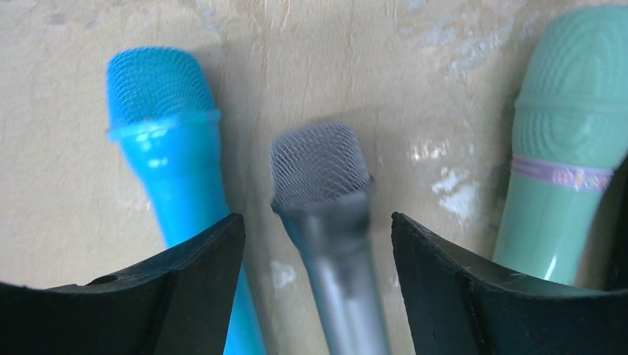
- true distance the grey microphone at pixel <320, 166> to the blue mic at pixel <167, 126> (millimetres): 64
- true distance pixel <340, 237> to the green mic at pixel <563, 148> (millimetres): 99
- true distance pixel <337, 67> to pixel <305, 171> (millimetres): 62
